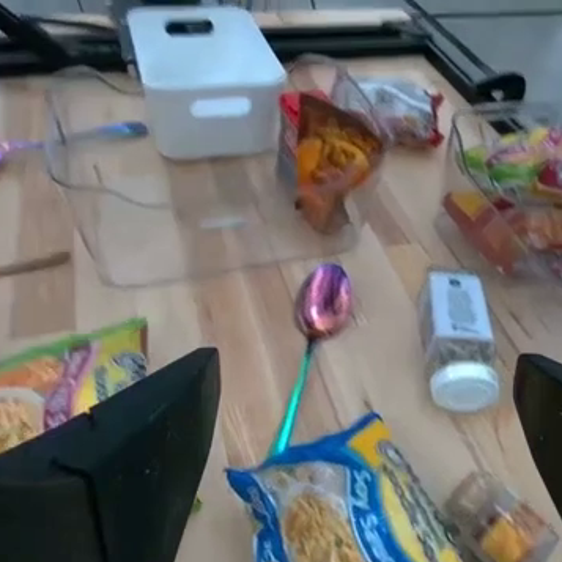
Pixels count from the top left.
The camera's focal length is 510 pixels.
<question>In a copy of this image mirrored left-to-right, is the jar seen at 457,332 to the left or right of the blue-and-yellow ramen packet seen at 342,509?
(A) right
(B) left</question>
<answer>(B) left</answer>
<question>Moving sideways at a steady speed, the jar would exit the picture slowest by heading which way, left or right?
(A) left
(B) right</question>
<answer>(A) left</answer>
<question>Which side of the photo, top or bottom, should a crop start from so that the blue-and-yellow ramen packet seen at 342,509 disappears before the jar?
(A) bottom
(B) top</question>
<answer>(A) bottom</answer>
